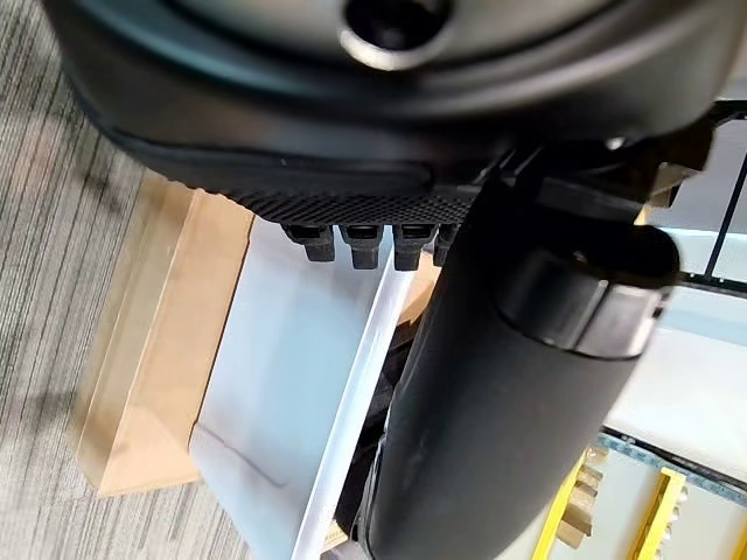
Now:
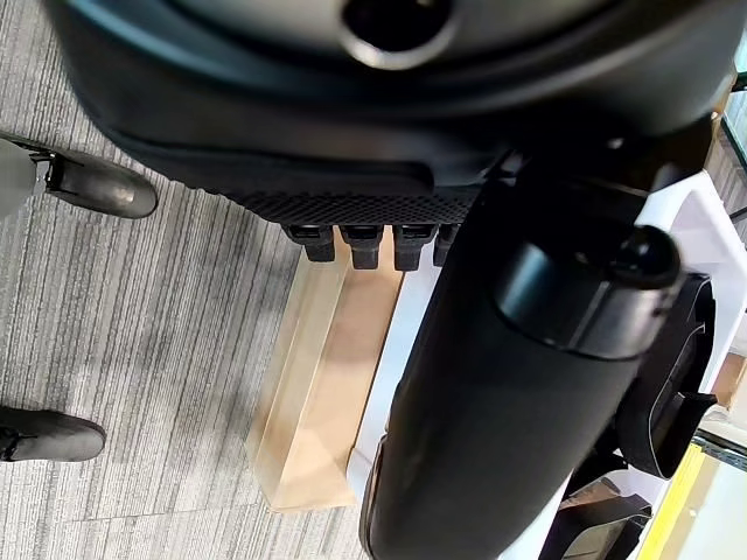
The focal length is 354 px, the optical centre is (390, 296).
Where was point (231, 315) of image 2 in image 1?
[38, 289]
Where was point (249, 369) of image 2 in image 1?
[65, 349]
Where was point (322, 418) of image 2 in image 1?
[156, 392]
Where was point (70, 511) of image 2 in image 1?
out of view
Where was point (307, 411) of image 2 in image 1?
[137, 385]
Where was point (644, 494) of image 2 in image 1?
hidden
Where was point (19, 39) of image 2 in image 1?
out of view
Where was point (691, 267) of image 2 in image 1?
hidden
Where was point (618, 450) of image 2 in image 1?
hidden
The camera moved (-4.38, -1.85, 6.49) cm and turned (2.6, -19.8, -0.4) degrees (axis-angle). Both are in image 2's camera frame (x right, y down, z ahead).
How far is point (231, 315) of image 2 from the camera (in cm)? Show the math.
In image 1: (38, 289)
Lens distortion: small
With the camera's turn undone = (38, 289) rotated by (-2.6, 19.8, 0.4) degrees = (225, 303)
Disparity in y = 303 - 315 = -12 px
Pixels from centre = 303 - 296 = 7 px
Depth = (focal length · move down - pixels from centre · move ahead) / disparity = (354 · (-1.85) - 7 · 6.49) / (-12) = (-654.9 - 45.43) / (-12) = -700.33 / (-12) = 58.4 cm
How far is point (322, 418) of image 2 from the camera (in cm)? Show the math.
In image 1: (156, 392)
Lens distortion: small
With the camera's turn undone = (156, 392) rotated by (-2.6, 19.8, 0.4) degrees = (302, 393)
Disparity in y = 393 - 418 = -25 px
Pixels from centre = 393 - 296 = 97 px
Depth = (focal length · move down - pixels from centre · move ahead) / disparity = (354 · (-1.85) - 97 · 6.49) / (-25) = (-654.9 - 629.53) / (-25) = -1284.43 / (-25) = 51.4 cm
